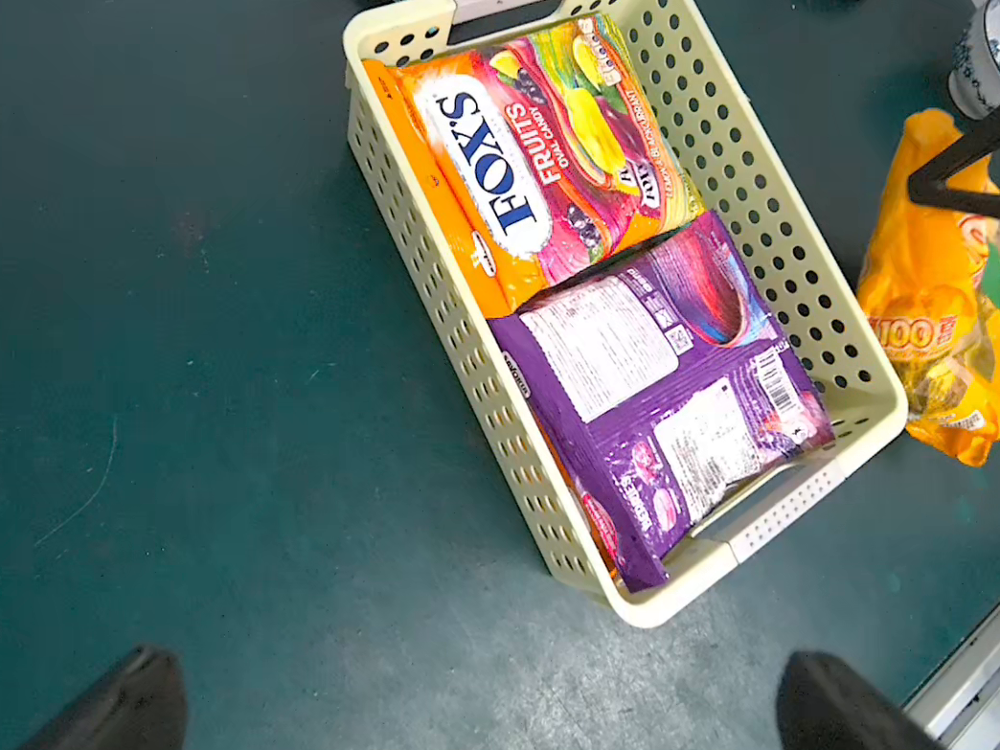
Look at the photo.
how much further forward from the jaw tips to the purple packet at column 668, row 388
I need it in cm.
Approx. 20.5 centimetres.
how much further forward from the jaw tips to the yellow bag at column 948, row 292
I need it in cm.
Approx. 28.2 centimetres.
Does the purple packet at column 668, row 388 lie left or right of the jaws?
Right.
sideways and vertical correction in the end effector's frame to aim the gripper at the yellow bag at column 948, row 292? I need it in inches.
10.8 inches to the right, 2.6 inches down.
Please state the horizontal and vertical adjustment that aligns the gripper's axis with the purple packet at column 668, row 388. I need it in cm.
9.1 centimetres to the right, 8.0 centimetres down.
